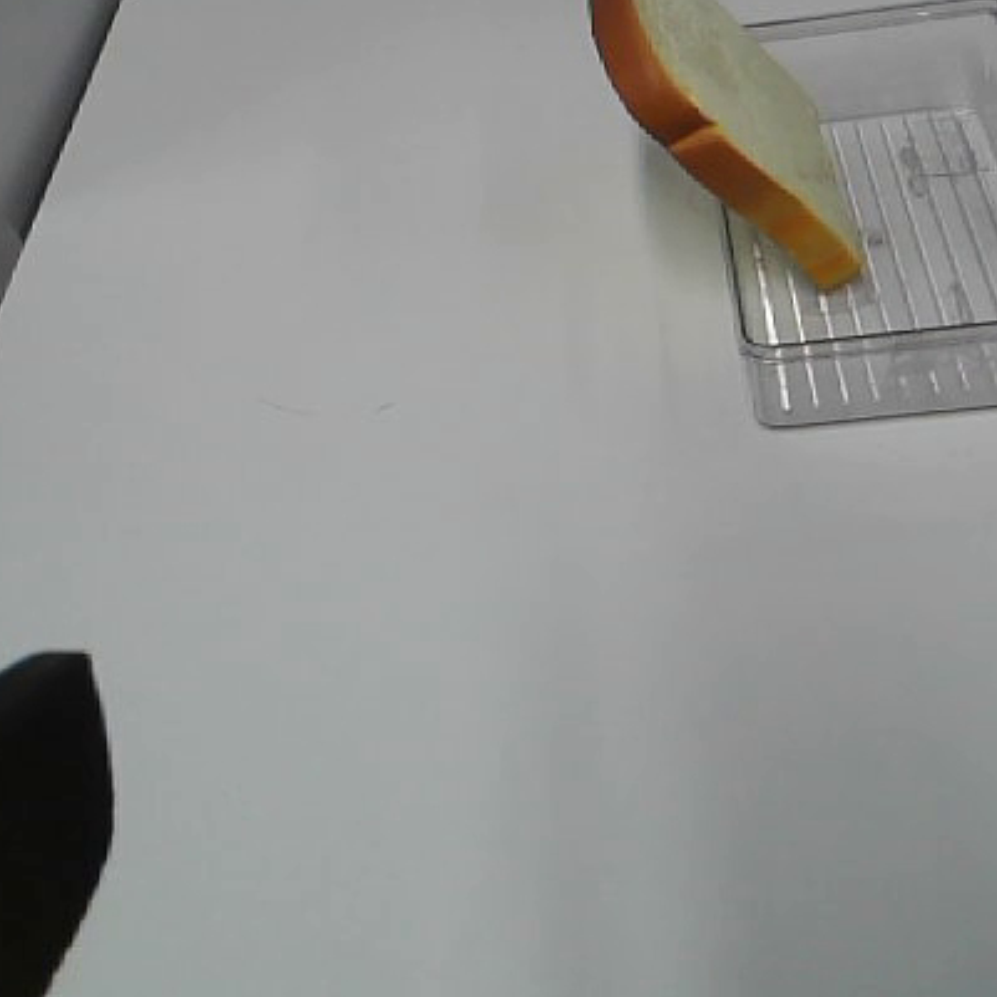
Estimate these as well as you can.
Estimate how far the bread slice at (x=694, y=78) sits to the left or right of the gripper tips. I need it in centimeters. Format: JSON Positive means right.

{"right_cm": 4}

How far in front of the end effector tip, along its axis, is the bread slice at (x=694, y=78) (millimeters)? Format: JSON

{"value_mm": 344}

